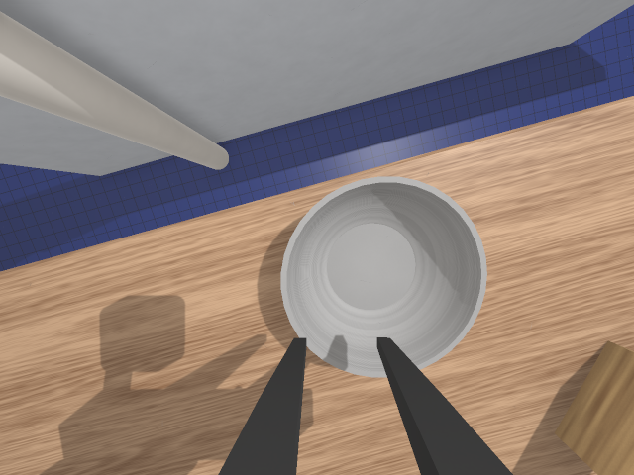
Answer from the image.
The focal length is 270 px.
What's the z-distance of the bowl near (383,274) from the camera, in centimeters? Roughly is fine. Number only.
17
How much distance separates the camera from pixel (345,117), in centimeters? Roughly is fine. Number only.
104
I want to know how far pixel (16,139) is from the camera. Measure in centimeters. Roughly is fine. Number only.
62
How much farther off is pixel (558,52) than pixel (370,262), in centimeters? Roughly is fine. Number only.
86
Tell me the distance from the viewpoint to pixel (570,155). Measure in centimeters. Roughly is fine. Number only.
17
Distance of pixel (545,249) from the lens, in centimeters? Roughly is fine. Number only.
18
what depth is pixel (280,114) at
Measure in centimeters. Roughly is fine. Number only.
92
